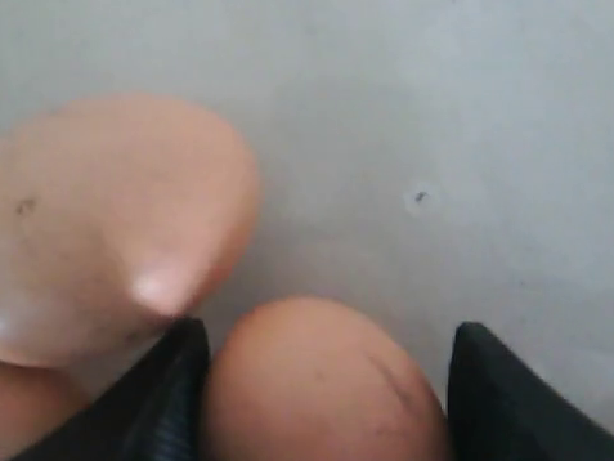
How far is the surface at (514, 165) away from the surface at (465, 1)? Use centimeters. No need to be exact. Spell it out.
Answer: four centimetres
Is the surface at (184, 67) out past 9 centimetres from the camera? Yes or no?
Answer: yes
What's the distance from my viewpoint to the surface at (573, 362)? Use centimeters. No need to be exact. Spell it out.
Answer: fourteen centimetres
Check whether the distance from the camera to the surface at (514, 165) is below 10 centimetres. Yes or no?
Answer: no
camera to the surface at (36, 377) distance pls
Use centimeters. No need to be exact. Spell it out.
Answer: twelve centimetres
